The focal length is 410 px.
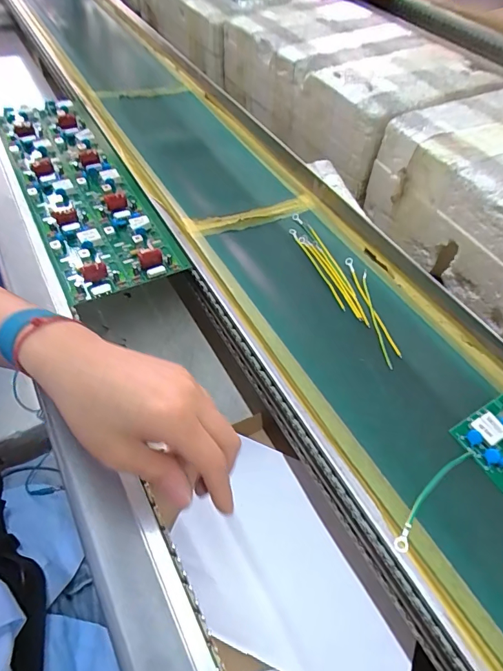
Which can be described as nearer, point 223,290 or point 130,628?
point 130,628

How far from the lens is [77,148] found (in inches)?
24.00

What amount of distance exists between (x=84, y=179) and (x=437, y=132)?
477 millimetres

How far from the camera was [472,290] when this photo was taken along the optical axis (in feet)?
1.752

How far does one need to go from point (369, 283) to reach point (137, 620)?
37.3 cm

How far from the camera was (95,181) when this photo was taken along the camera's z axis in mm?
554

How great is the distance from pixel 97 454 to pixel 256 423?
22.0cm

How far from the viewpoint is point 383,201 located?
645 mm

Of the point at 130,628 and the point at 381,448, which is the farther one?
the point at 381,448

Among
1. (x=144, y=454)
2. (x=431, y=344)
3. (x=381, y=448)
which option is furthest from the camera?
(x=431, y=344)

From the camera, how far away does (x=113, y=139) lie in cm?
62.1

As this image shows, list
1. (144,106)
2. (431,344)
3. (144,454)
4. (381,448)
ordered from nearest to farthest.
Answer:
(144,454) < (381,448) < (431,344) < (144,106)

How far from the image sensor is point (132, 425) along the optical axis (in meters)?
0.227

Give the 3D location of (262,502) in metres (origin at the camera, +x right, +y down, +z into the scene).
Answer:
(0.011, 0.162, 0.389)

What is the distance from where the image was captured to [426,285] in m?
0.441

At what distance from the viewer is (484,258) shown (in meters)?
0.501

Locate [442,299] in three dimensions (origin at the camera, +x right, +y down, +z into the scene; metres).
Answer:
(0.203, -0.038, 0.426)

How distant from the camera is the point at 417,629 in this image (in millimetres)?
279

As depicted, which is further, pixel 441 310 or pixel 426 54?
pixel 426 54

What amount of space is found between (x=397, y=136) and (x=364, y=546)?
1.735 ft

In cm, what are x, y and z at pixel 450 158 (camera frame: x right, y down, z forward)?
(24.9, -22.0, 50.7)

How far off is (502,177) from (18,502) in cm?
67.0

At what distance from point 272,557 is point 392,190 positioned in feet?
1.716
